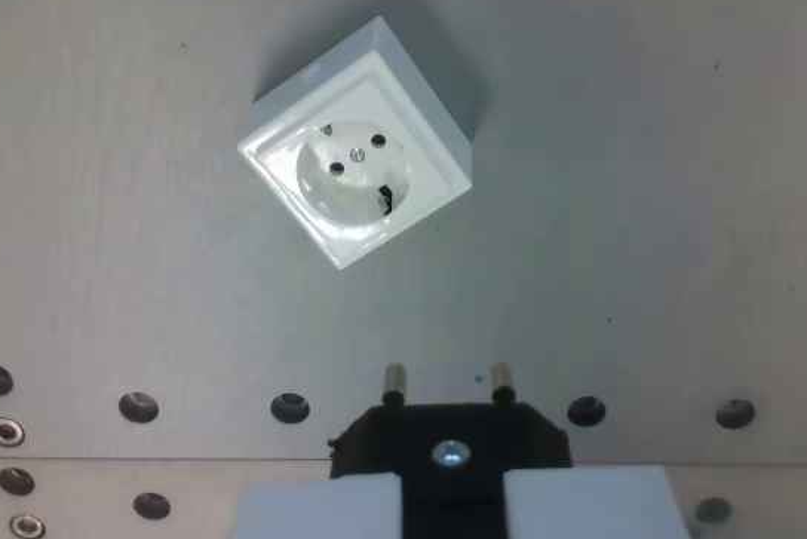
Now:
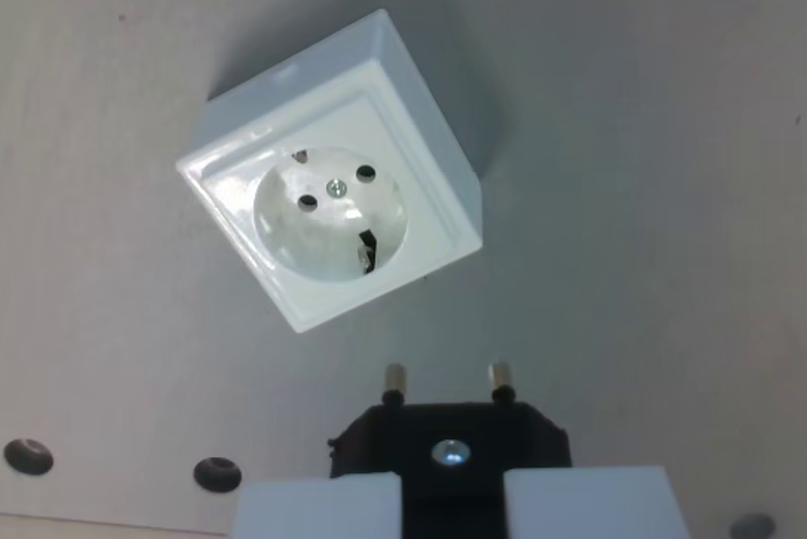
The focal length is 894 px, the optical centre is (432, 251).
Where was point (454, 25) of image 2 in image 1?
[435, 22]
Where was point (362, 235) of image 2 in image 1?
[380, 189]
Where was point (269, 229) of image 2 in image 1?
[309, 189]
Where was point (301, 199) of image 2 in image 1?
[332, 166]
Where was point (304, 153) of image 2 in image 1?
[330, 127]
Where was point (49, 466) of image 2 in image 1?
[156, 414]
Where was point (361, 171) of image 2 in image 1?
[374, 139]
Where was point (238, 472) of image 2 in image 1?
[307, 407]
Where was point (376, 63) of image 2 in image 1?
[375, 53]
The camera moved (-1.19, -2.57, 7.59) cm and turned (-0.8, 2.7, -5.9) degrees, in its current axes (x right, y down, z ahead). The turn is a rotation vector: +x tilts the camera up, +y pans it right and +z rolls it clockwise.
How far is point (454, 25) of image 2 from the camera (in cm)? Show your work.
Same point in image 1: (435, 22)
Lens distortion: small
Without the rotation = (435, 22) rotated by (0.8, -2.7, 5.9) degrees = (417, 8)
Parallax in x = 417 - 454 = -37 px
Pixels from centre = 417 - 432 = -15 px
Depth = (focal length * move right - pixels from centre * move ahead) / parallax = (894 * (-1.19) - (-15) * 7.59) / (-37) = (-1063.86 - (-113.85)) / (-37) = -950.01 / (-37) = 25.7 cm
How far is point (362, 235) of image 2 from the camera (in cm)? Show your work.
Same point in image 1: (380, 189)
Lens distortion: small
Without the rotation = (380, 189) rotated by (0.8, -2.7, 5.9) degrees = (345, 169)
Parallax in y = 169 - 235 = -66 px
Pixels from centre = 169 - 251 = -82 px
Depth = (focal length * move down - pixels from centre * move ahead) / parallax = (894 * (-2.57) - (-82) * 7.59) / (-66) = (-2297.58 - (-622.38)) / (-66) = -1675.2 / (-66) = 25.4 cm
